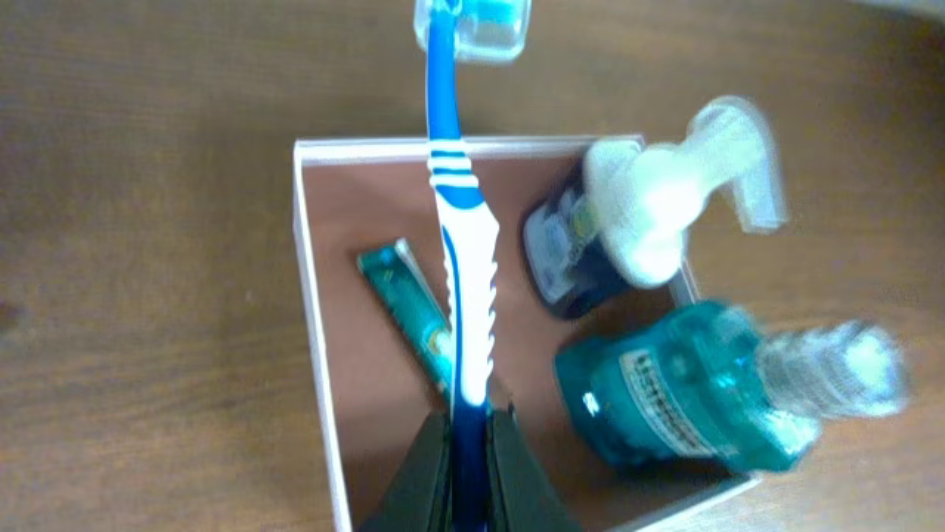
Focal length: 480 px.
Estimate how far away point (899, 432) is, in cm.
40.1
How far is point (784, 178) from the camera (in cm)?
46.0
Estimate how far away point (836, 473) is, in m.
0.365
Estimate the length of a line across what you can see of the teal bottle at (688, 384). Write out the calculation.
Physical size: about 17.3 cm
Edge pixels: (559, 380), (907, 393)
Apparent size = sqrt((907 - 559)^2 + (393 - 380)^2) = 348 px
